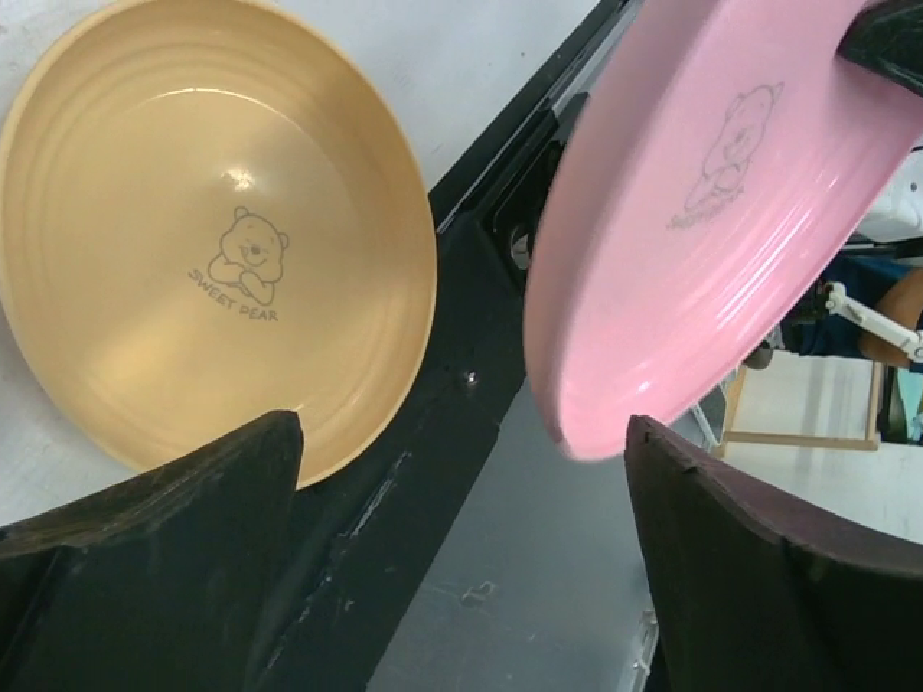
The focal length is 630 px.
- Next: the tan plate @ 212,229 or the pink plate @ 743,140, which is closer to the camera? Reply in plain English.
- Of the tan plate @ 212,229 and the pink plate @ 743,140, nearest the camera position is the pink plate.
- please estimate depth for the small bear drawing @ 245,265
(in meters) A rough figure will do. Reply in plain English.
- From where the picture was taken, the small bear drawing @ 245,265 is about 0.27m away.
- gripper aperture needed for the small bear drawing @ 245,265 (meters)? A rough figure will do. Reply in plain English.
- From the image, the width of the small bear drawing @ 245,265 is estimated at 0.03m.
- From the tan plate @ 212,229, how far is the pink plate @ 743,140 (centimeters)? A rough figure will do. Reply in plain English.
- The pink plate @ 743,140 lies at a distance from the tan plate @ 212,229 of about 20cm.
